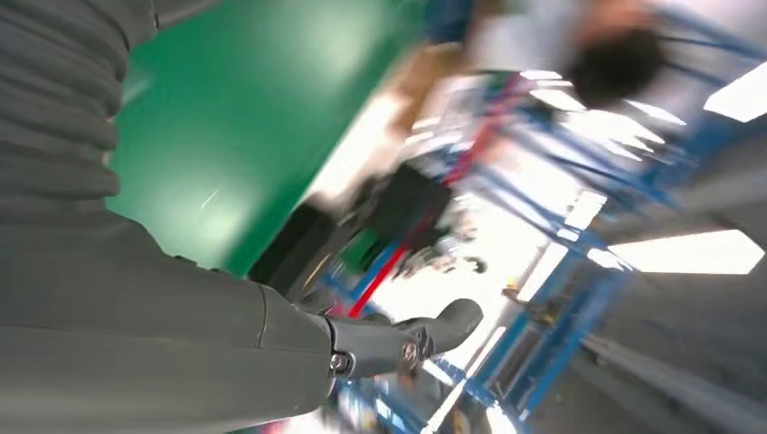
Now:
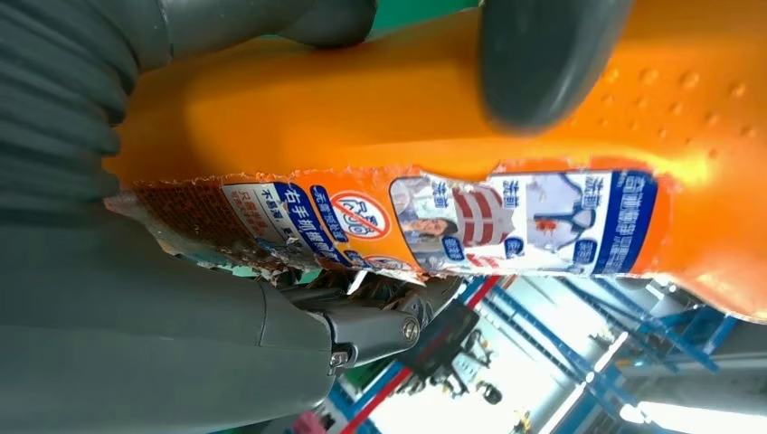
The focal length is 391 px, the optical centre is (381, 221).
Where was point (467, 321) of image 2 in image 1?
[450, 194]
